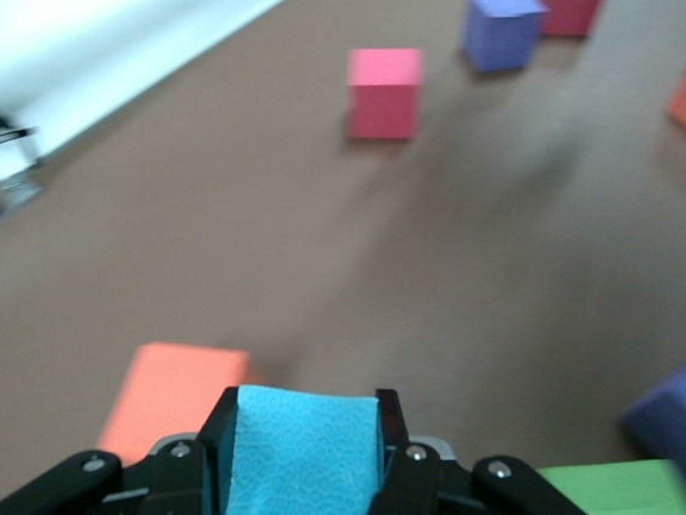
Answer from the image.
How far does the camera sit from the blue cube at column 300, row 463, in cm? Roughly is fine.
Looks like 14 cm.
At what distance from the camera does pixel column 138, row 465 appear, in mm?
It's roughly 117 mm from the lens.
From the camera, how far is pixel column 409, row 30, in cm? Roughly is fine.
Its depth is about 57 cm.
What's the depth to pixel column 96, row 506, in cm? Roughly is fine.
Estimated at 10 cm.
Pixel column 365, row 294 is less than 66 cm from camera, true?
yes
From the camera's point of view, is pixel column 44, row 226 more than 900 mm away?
no
